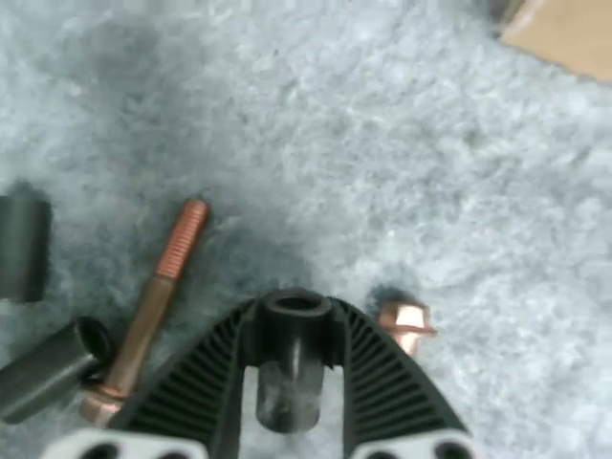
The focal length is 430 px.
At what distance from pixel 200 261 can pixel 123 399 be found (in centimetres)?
4.7

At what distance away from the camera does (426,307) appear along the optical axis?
0.139 meters

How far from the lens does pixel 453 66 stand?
0.156 meters

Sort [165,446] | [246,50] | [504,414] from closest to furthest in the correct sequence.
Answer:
[165,446]
[504,414]
[246,50]

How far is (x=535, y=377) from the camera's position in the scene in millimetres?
138

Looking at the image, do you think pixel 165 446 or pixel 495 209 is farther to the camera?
pixel 495 209

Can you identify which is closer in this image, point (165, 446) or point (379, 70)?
point (165, 446)

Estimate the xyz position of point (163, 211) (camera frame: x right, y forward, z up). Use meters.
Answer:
(-0.053, 0.148, 0.006)

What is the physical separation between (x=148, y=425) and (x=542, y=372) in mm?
119

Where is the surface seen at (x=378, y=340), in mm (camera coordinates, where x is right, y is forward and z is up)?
(15, 106, -27)

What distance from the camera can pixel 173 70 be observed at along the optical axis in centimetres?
15.6

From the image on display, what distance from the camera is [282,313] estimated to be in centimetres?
10.8

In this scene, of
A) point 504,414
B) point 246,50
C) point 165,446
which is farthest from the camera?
point 246,50

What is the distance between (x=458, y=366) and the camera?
0.139 m

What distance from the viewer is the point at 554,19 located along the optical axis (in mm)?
135

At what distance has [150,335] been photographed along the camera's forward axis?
135mm

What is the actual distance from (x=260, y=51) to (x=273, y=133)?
32 millimetres

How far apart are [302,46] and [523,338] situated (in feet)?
0.413

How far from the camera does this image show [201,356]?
97 mm

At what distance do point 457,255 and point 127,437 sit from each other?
0.110 metres

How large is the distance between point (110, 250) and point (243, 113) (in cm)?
6.5

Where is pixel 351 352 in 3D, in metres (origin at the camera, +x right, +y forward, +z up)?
(0.008, 0.103, -0.029)

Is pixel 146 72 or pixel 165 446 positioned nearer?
pixel 165 446
